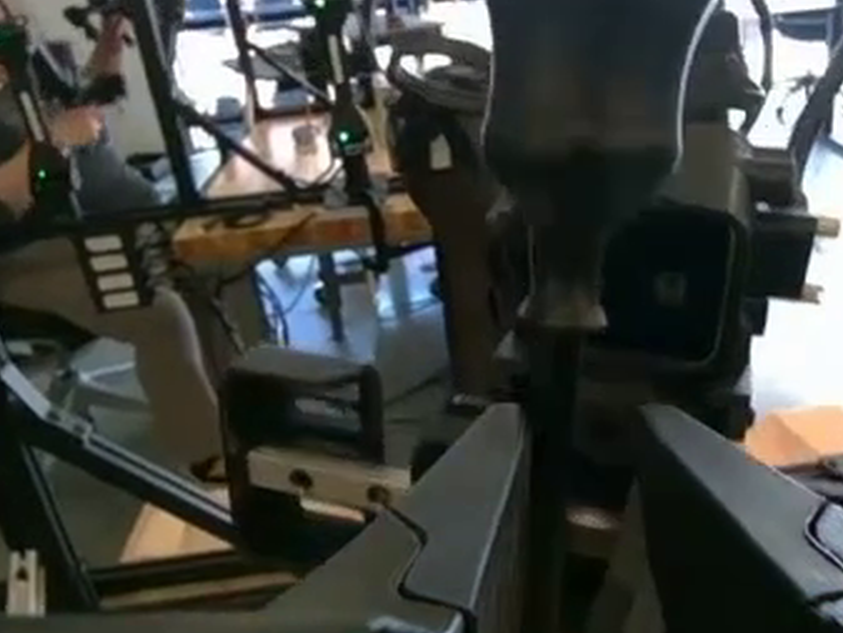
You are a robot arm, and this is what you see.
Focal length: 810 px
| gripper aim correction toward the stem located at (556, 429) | 0.6 centimeters to the left and 0.2 centimeters up |
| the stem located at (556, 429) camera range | 10.9 centimeters |
